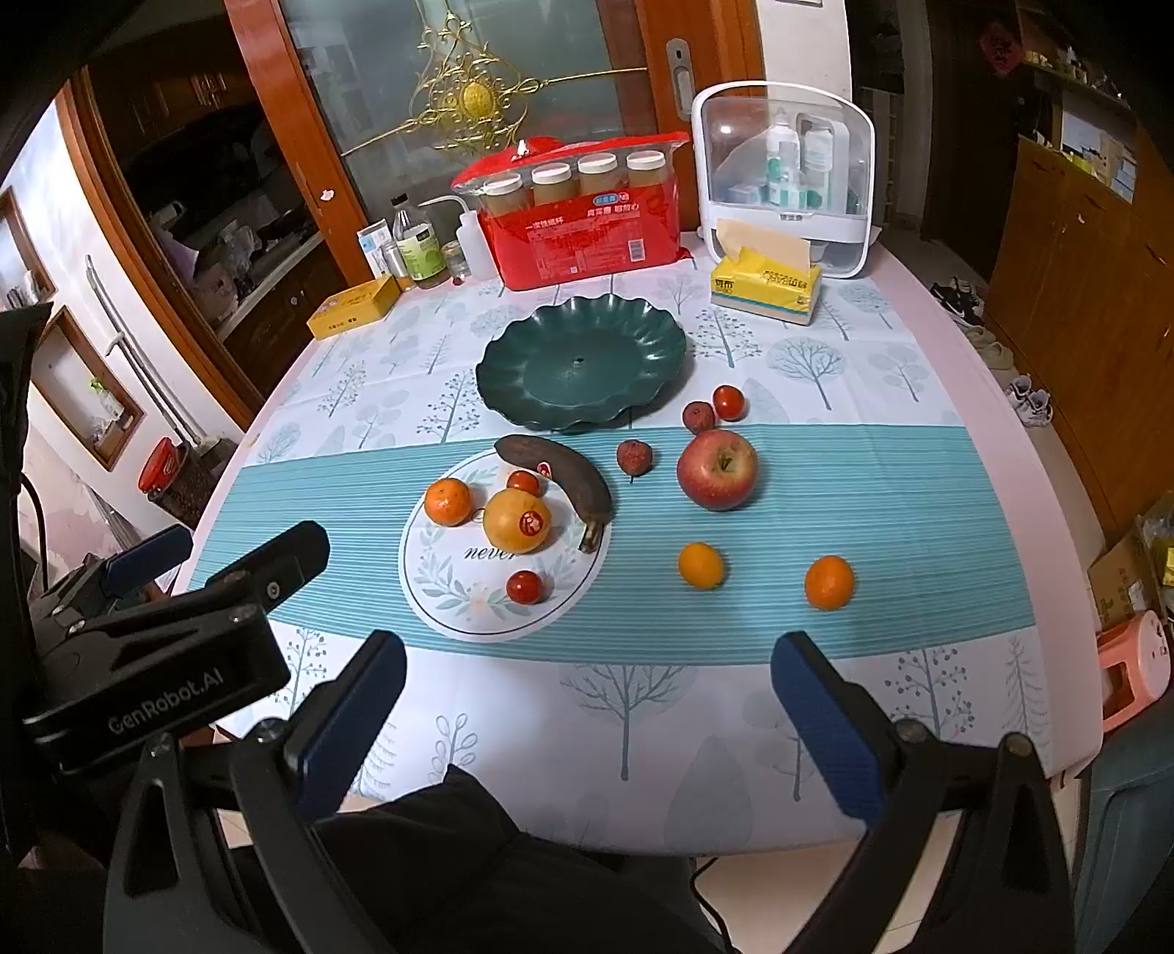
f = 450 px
If a marble started at the yellow tissue box at (365, 303) and rolled straight toward the left edge of the photo, would it cross the photo's centre line?
A) yes B) no
=> B
Suppose the image were accidentally flipped left-to-right. On which side of centre would the yellow tissue box at (365, 303) then be, right or left?
A) left B) right
=> B
